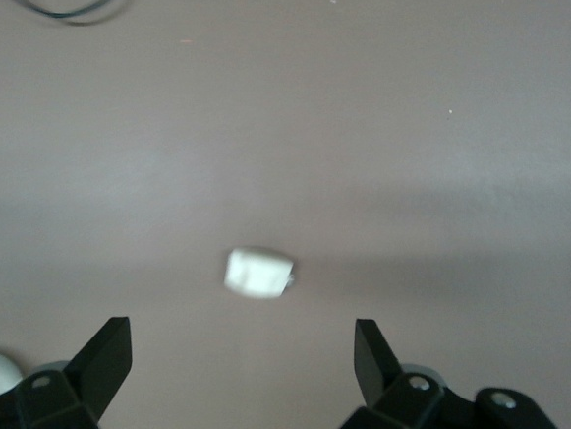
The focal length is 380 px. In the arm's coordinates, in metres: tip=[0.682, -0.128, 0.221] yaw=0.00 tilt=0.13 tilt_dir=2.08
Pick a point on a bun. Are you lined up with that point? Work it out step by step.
Bun: pixel (258, 273)
Going straight down, the gripper lands at: (270, 265)
Offset right in the picture ≈ -0.011 m
Offset up in the picture ≈ -0.007 m
Picture right, in the arm's axes = (cos(yaw), sin(yaw)) = (cos(0.00), sin(0.00)) = (1.000, 0.000)
Picture up, in the arm's axes = (-sin(yaw), cos(yaw)) = (0.000, 1.000)
Move = offset right * picture right + offset up * picture up = -0.011 * (1.000, 0.000) + (-0.007) * (0.000, 1.000) = (-0.011, -0.007) m
Goal = tip + move = (0.682, -0.128) + (-0.011, -0.007) = (0.671, -0.135) m
Distance to move = sqrt((-0.011)^2 + (-0.007)^2) = 0.013 m
Lined up (within 0.02 m)? 0.013 < 0.02, so yes
